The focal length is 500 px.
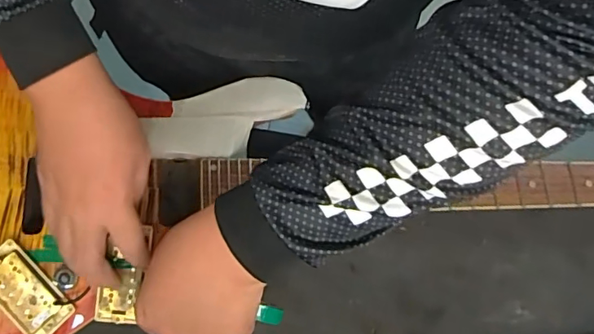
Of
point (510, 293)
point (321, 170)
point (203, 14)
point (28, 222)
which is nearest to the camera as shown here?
point (321, 170)

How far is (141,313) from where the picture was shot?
1.259ft

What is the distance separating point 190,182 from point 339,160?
0.806 feet

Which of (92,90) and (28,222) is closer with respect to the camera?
(92,90)

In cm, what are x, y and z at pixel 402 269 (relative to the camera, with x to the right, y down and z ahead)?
(10.5, 10.6, 58.1)

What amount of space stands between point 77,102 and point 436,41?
25.3cm

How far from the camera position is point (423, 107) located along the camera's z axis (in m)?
0.29

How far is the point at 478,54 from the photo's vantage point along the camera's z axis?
0.921 ft

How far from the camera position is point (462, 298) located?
58.7 cm

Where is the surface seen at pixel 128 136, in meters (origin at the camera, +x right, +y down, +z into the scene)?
(-0.134, -0.024, 0.377)

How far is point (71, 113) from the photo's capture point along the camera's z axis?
0.35 metres

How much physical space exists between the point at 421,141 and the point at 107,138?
0.741 ft

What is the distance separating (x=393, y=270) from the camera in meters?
0.58

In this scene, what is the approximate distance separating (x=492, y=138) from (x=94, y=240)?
0.936 ft

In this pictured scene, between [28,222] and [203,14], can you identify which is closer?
[203,14]

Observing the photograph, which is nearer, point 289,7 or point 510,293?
point 289,7

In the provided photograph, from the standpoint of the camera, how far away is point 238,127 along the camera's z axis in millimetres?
528

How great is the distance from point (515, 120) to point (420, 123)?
4.4cm

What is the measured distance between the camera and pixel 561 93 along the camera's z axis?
27.1 cm

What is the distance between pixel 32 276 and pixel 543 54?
43.1 centimetres

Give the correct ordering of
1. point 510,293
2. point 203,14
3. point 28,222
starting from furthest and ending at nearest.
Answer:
point 510,293 → point 28,222 → point 203,14

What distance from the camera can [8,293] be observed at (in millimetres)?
430

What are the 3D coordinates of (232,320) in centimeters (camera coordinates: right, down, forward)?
(-4.9, 10.8, 36.6)
